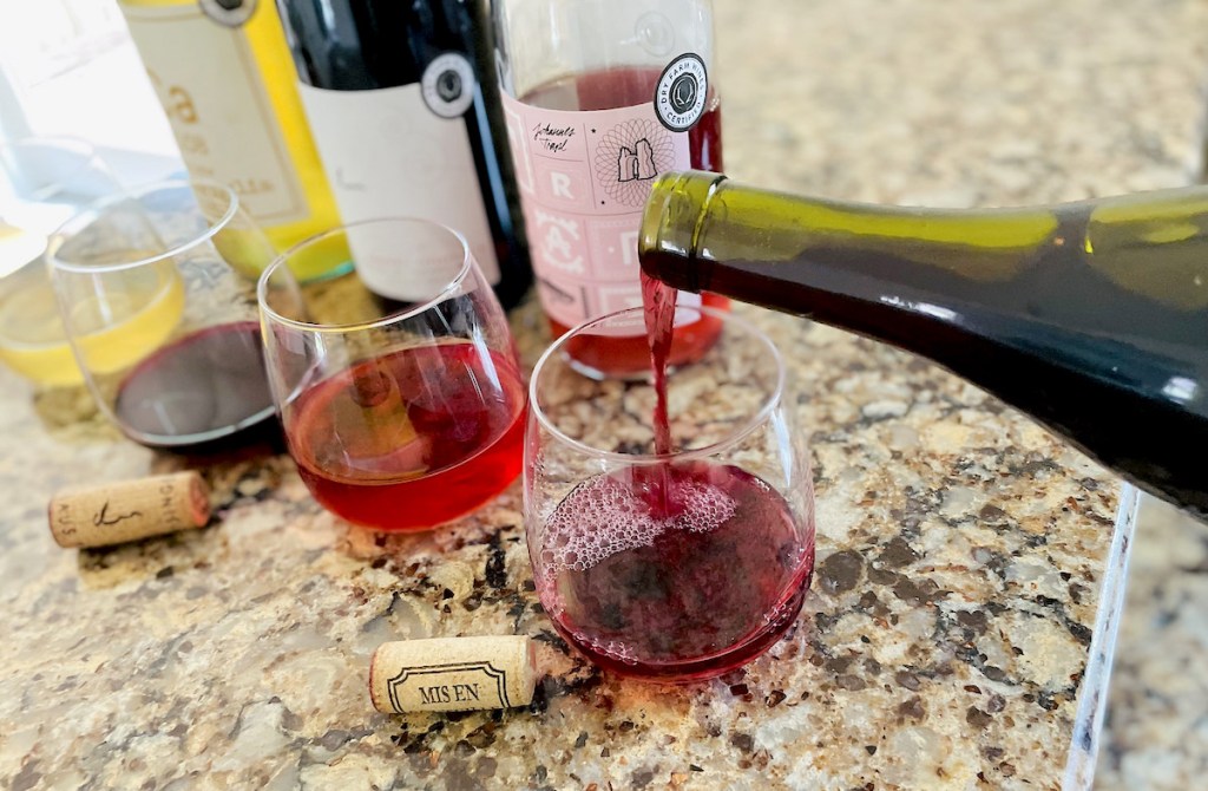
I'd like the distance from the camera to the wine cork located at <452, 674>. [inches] Approx. 16.3 inches
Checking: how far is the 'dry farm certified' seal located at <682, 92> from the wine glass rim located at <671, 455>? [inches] Approx. 5.4 inches
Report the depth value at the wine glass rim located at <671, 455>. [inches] Approx. 15.1 inches
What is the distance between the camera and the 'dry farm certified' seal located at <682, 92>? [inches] Approx. 18.2 inches
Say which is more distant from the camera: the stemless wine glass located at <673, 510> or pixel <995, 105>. Pixel <995, 105>
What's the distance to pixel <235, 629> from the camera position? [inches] Approx. 18.1 inches
